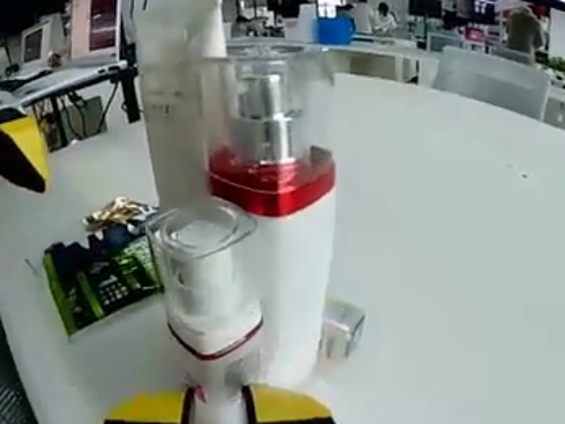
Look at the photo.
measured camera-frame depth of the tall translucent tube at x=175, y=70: 4.7 inches
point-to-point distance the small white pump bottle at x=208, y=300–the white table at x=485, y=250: 10.9 inches
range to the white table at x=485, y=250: 10.9 inches
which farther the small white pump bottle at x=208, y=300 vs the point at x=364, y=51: the point at x=364, y=51
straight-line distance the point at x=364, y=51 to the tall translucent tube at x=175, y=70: 103.7 inches
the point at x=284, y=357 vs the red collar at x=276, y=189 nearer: the red collar at x=276, y=189
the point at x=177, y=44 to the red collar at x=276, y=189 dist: 2.7 inches
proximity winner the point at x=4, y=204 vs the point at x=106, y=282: the point at x=106, y=282
